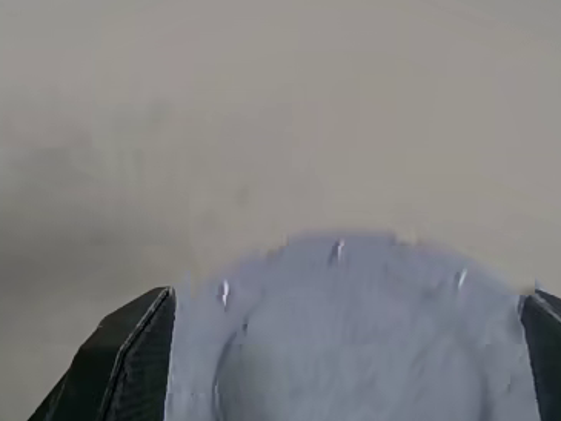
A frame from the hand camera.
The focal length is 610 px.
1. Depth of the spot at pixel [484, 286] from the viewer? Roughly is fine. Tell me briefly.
Its depth is about 12cm.
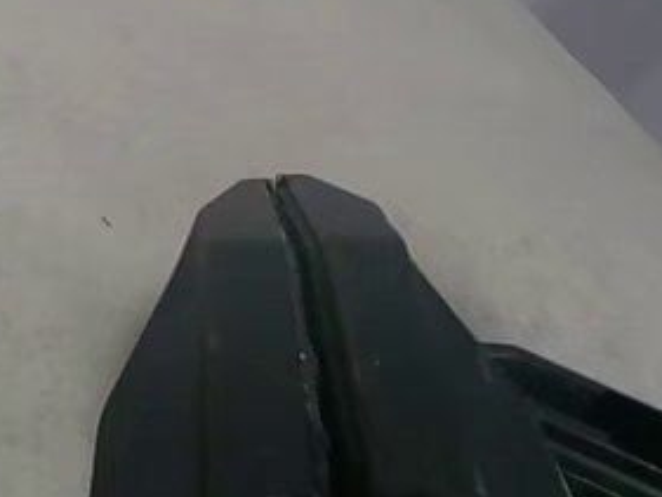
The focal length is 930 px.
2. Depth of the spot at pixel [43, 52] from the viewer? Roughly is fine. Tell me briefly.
Its depth is about 26cm.
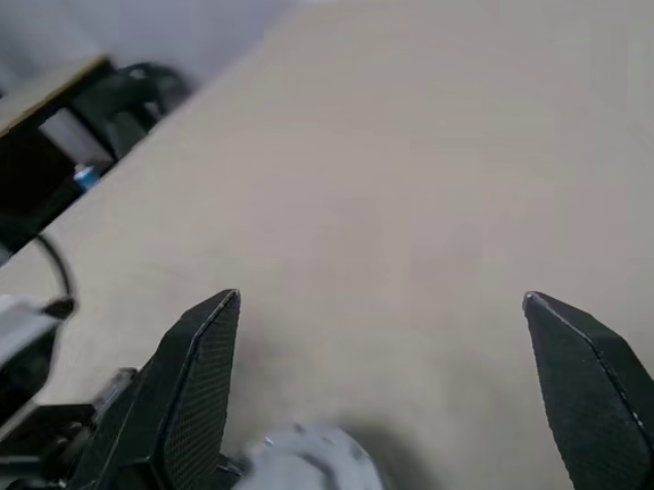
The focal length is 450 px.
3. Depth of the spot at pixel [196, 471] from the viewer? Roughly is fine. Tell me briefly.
Its depth is about 7cm.
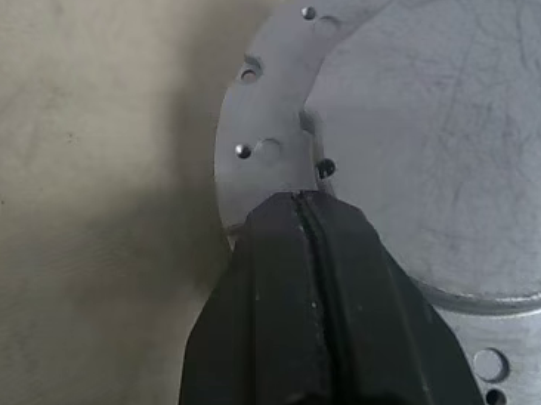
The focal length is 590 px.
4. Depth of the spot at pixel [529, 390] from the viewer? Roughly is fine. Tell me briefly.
Its depth is about 10cm.
